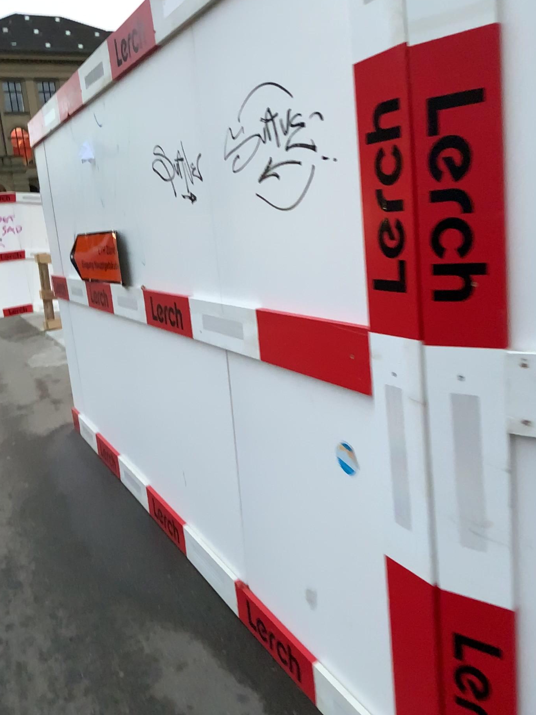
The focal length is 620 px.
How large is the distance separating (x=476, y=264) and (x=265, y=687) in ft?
4.84

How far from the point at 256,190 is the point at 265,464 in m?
0.80

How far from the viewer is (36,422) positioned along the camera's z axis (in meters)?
4.56

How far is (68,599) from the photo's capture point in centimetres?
244

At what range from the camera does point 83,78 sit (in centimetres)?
285

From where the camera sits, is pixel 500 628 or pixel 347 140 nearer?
pixel 500 628

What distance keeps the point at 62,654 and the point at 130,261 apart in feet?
5.10

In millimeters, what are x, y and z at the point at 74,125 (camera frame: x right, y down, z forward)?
(-1012, -1209, 3236)

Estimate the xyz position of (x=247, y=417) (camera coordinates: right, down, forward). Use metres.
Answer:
(-0.06, 0.18, 1.92)

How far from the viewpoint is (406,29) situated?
1.02 metres

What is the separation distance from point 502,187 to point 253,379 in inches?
39.0

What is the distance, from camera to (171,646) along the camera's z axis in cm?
213

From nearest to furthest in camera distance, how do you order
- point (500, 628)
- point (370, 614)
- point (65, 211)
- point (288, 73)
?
point (500, 628), point (288, 73), point (370, 614), point (65, 211)

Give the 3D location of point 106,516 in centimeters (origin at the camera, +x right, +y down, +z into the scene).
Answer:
(-80, 79, 310)

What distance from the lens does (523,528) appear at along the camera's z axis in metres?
1.09

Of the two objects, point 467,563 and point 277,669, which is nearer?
point 467,563

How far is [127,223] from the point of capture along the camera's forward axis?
2.66 meters

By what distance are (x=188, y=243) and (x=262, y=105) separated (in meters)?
0.68

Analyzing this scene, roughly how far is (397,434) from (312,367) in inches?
12.7

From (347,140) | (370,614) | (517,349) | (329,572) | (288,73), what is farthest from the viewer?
(329,572)

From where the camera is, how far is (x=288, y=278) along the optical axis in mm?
1546

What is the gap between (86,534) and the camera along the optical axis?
2.93m

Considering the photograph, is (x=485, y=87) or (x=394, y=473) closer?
(x=485, y=87)
